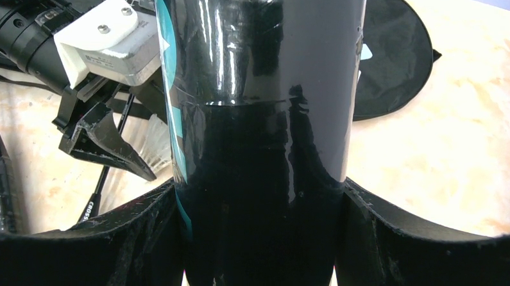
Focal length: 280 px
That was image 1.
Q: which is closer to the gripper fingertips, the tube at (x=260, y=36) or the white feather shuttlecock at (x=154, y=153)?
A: The tube.
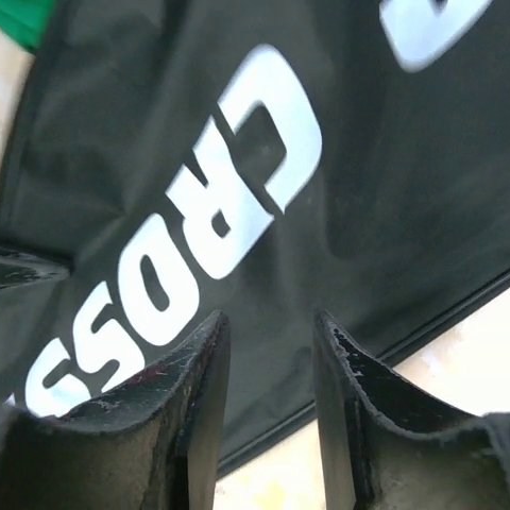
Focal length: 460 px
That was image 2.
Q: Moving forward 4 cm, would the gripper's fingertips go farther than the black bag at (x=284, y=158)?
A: No.
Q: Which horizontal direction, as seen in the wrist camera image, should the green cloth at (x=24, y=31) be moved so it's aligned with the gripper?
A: Right.
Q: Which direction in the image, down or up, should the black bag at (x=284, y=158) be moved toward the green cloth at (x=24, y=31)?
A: Up.
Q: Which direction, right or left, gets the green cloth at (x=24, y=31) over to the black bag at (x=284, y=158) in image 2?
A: Right.
